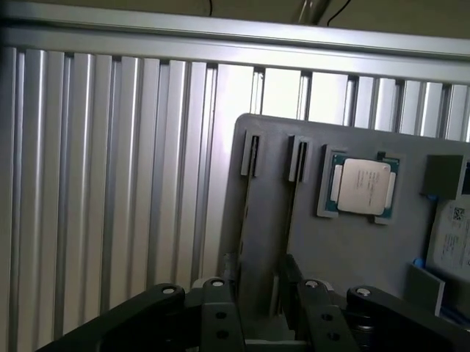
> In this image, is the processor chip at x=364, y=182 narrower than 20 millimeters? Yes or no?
No.
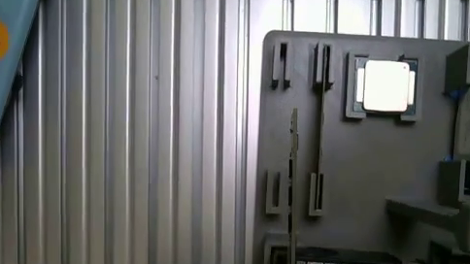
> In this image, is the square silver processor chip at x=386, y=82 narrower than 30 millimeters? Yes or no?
No.
